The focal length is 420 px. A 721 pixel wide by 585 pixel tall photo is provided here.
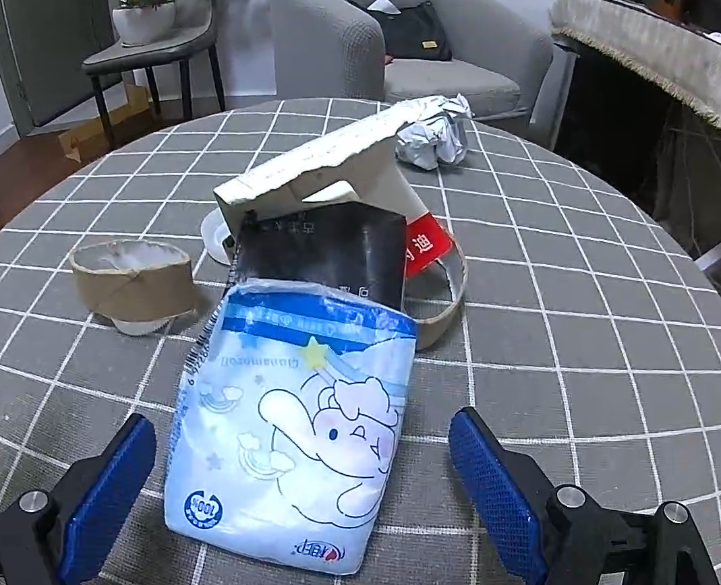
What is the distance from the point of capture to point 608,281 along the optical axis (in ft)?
0.658

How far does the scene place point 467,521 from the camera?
0.373ft

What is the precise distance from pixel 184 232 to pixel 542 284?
0.612ft

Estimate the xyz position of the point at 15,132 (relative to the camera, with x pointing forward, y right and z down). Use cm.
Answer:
(156.2, -186.1, -92.0)

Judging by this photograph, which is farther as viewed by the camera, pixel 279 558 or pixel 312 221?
pixel 312 221

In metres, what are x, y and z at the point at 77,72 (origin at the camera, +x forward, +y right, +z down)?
(1.812, -1.658, -1.373)

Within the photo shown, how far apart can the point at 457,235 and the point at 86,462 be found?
0.194 m

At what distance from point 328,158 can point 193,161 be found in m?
0.187

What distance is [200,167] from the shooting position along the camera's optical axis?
0.252 meters

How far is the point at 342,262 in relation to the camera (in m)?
0.126

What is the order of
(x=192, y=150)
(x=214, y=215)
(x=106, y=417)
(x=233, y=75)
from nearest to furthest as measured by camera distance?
(x=106, y=417) < (x=214, y=215) < (x=192, y=150) < (x=233, y=75)

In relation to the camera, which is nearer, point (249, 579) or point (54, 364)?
point (249, 579)

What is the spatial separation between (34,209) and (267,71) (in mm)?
1510

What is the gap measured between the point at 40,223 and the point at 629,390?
13.34 inches

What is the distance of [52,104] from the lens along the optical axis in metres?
1.741

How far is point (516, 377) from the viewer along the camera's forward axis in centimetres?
15.4

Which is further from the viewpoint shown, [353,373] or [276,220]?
[276,220]

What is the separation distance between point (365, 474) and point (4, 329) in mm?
182

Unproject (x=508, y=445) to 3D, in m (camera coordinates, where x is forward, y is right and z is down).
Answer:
(0.134, 0.054, 0.053)

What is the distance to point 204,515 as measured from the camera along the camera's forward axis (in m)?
0.091

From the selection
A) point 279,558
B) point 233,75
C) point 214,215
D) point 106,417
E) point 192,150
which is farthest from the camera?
point 233,75

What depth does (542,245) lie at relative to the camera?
21.7 cm

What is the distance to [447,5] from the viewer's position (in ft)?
3.573
